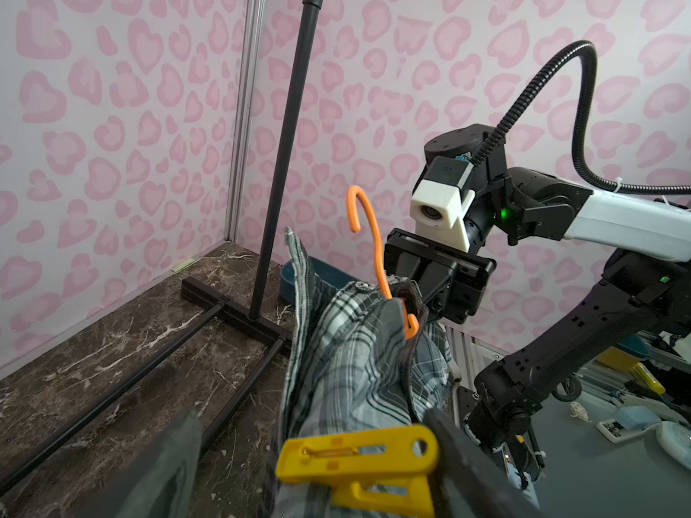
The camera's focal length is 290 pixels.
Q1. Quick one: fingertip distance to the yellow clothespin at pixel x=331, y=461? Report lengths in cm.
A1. 1.2 cm

